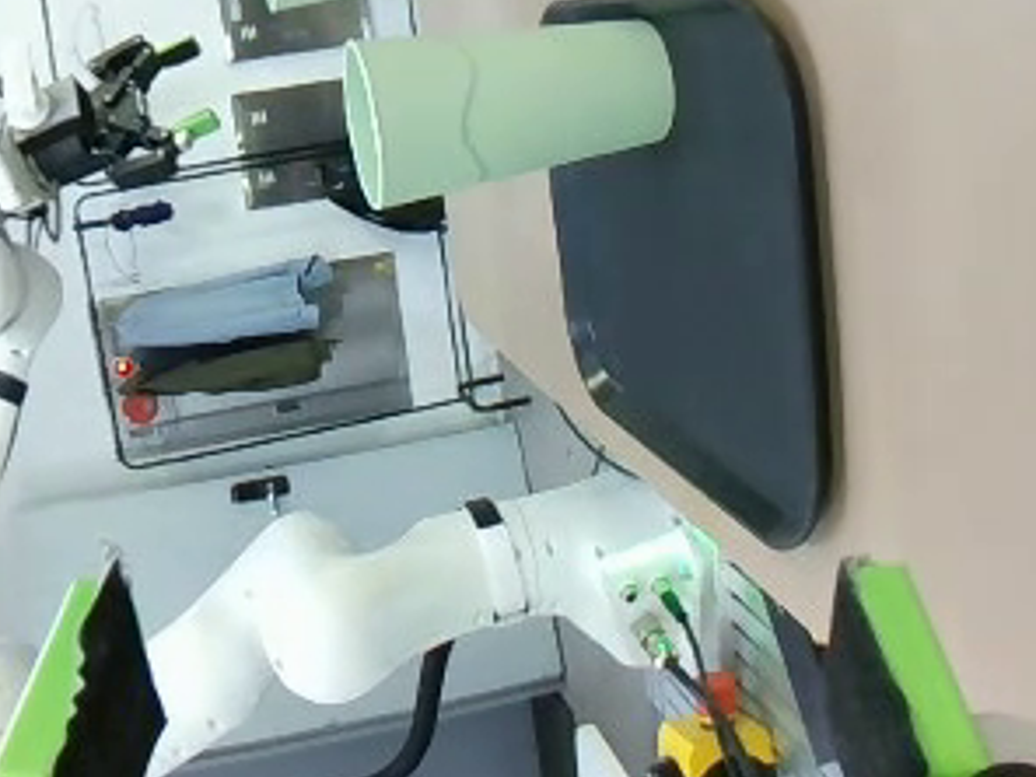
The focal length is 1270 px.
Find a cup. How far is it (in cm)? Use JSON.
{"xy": [449, 113], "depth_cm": 60.4}
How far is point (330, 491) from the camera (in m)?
4.54
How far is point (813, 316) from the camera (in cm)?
52.6
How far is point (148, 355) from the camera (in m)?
4.27
